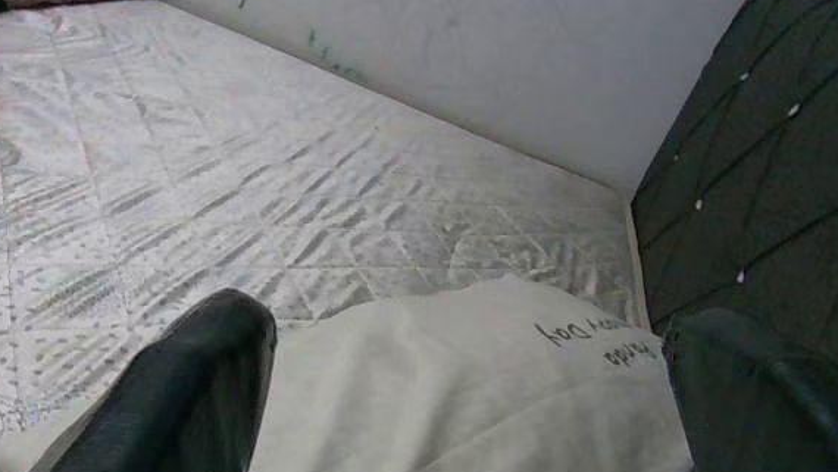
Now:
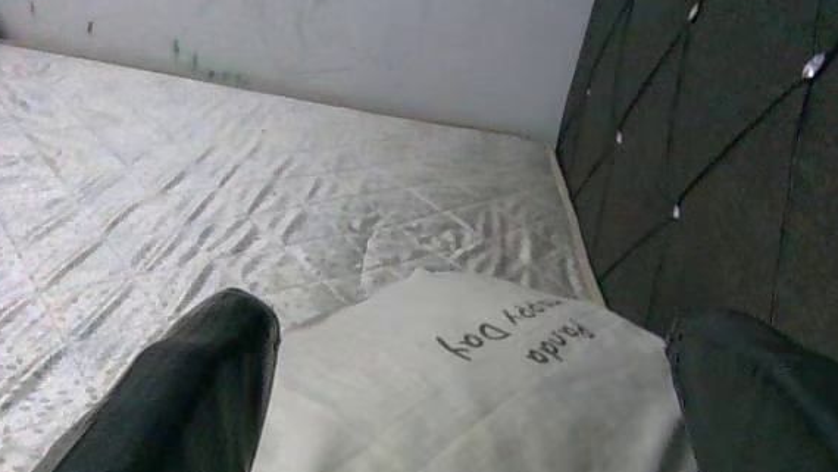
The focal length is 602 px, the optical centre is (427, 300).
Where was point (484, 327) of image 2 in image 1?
[571, 326]
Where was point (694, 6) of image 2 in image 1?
[795, 106]
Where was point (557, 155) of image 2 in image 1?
[633, 207]
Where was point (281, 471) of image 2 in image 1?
[419, 384]
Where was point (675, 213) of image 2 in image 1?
[740, 278]
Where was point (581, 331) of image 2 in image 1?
[646, 350]
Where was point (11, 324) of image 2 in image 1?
[166, 240]
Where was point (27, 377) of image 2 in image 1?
[178, 284]
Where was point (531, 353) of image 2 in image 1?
[607, 355]
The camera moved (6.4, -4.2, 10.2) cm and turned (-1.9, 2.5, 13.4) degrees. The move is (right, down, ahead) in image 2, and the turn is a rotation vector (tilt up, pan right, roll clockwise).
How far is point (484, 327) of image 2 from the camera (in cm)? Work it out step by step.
Same point in image 1: (571, 326)
Lens distortion: small
Corrected for the turn = (571, 326) rotated by (1.9, -2.5, -13.4) degrees = (543, 275)
Shift in x = 543 - 484 = 59 px
Pixels from centre = 543 - 427 = 116 px
Depth = (focal length * move right - pixels from centre * move ahead) / shift = (602 * 6.4 - 116 * 10.2) / 59 = (3852.8 - 1183.2) / 59 = 2669.6 / 59 = 45.2 cm
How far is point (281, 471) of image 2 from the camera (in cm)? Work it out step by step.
Same point in image 1: (419, 384)
Lens distortion: small
Corrected for the turn = (419, 384) rotated by (1.9, -2.5, -13.4) degrees = (410, 367)
Shift in x = 410 - 281 = 129 px
Pixels from centre = 410 - 427 = -17 px
Depth = (focal length * move right - pixels from centre * move ahead) / shift = (602 * 6.4 - (-17) * 10.2) / 129 = (3852.8 - (-173.4)) / 129 = 4026.2 / 129 = 31.2 cm
